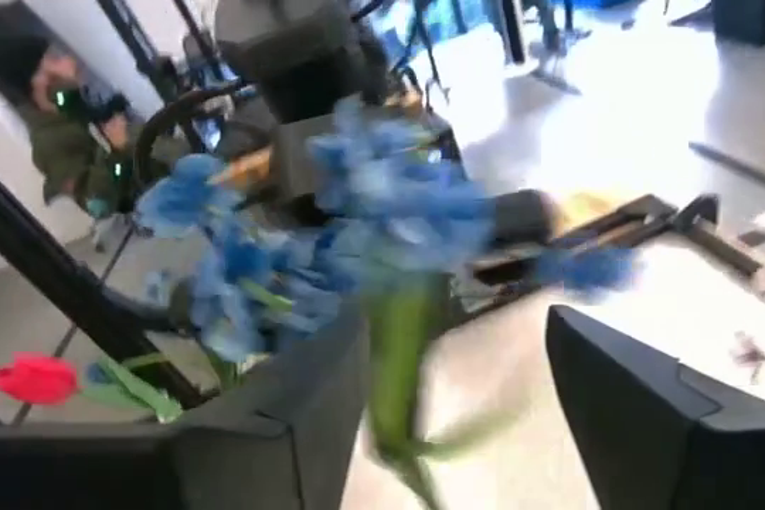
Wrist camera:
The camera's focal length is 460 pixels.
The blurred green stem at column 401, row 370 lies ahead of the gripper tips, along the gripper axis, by 6.5 centimeters.
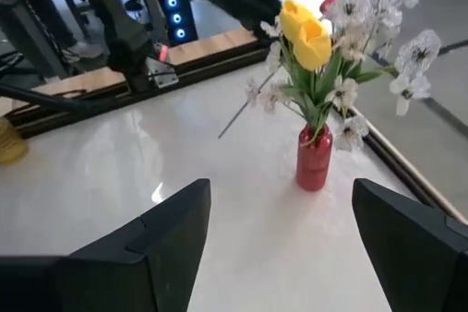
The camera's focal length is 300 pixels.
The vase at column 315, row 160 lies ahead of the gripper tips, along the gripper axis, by 32.4 centimeters.
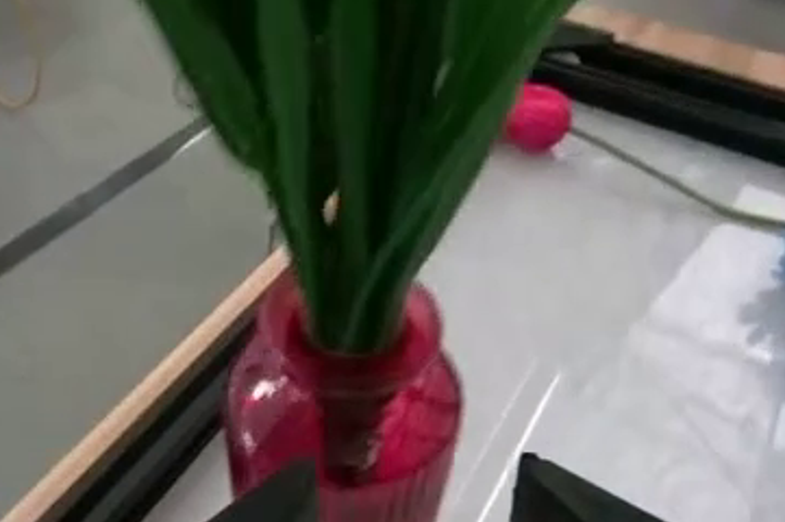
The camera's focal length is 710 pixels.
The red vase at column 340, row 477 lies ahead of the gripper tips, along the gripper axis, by 1.8 centimeters.
